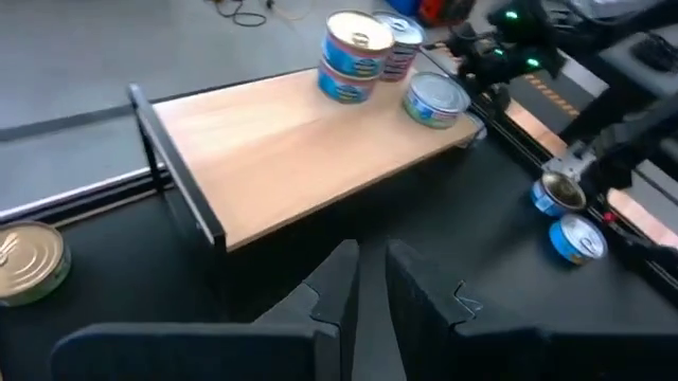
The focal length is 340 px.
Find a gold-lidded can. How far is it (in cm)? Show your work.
Position in the image: (25, 264)
Endpoints: (36, 221), (36, 300)
Size in the image = 300 - 221 = 79 px
Real size ≈ 8.7 cm
Depth = focal length · real size / size in the image = 340 · 8.7 / 79 = 37.4 cm
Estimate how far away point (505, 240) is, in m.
0.578
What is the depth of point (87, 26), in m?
1.851
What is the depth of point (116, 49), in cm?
180.3
